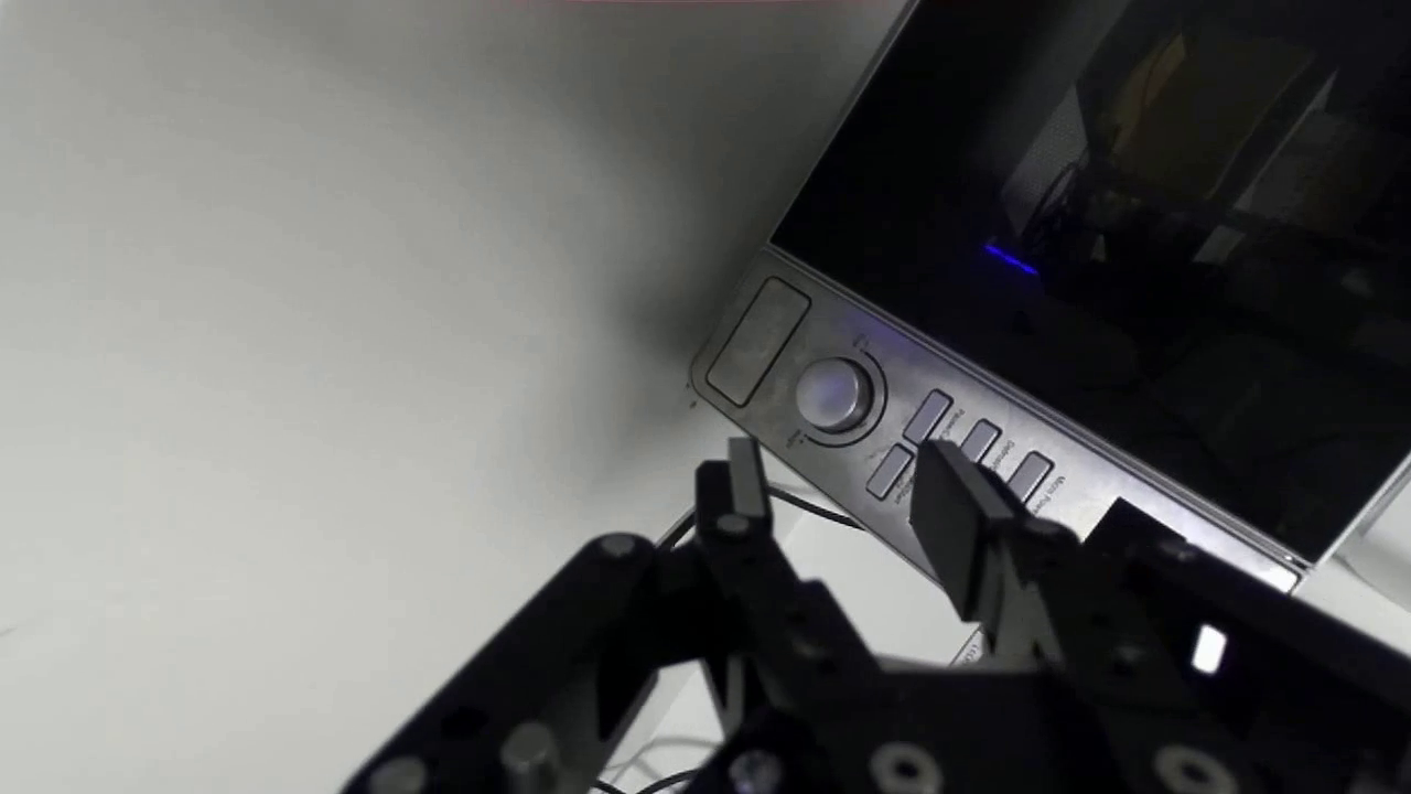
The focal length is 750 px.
Query: Trimming the image from the bottom edge upward, which of the small button seen at <982, 437> or the dark display stays visible longer?
Result: the dark display
Query: If the left and right halves of the photo were swapped, would the dark display end up in the right half?
Result: no
Query: To set a cup at the far left of the pair in the image, next to which object should it go, the round knob or the dark display?
Result: the round knob
Query: Plotting raw top-origin pixel (x, y) centers on a standard y-up chart, which point sits nearer the chart's bottom, the dark display or the round knob?
Result: the dark display
